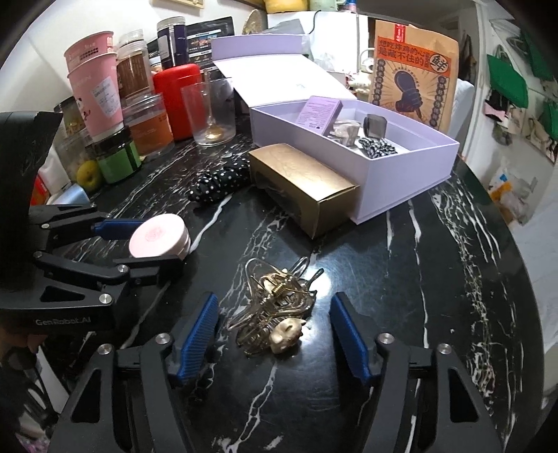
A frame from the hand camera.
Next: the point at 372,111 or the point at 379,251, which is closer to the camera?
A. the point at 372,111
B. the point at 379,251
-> B
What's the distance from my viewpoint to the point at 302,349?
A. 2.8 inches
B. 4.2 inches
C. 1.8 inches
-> B
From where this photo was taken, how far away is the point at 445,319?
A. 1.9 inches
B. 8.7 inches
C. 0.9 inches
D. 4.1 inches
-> D
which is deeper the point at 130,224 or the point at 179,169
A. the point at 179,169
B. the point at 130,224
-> A
